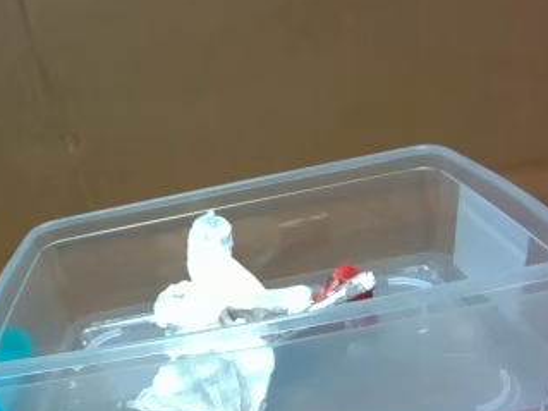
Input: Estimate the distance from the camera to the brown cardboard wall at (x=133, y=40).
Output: 54.2 cm
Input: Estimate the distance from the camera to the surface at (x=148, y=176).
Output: 59.9 cm
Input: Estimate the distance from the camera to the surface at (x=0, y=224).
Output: 60.1 cm
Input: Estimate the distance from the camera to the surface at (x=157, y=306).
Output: 40.5 cm
